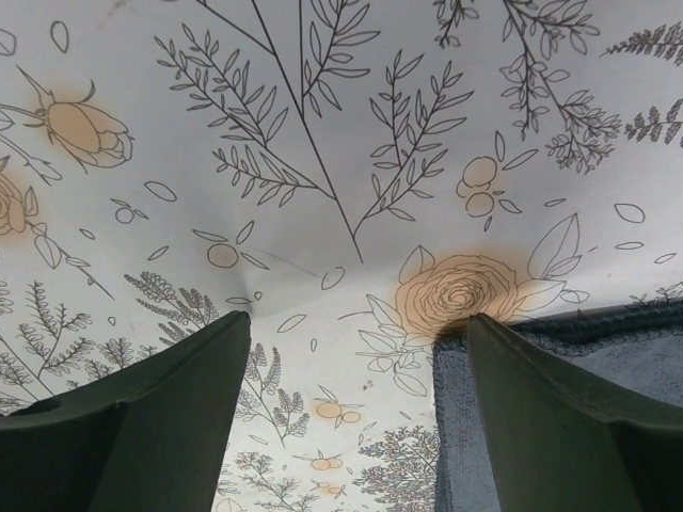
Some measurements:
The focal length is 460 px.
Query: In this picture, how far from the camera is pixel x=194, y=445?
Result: 103 mm
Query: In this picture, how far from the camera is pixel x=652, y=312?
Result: 155 mm
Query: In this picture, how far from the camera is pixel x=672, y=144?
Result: 116 mm
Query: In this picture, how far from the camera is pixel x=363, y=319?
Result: 157 mm
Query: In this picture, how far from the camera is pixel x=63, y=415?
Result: 68 mm
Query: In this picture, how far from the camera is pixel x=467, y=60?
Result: 103 mm
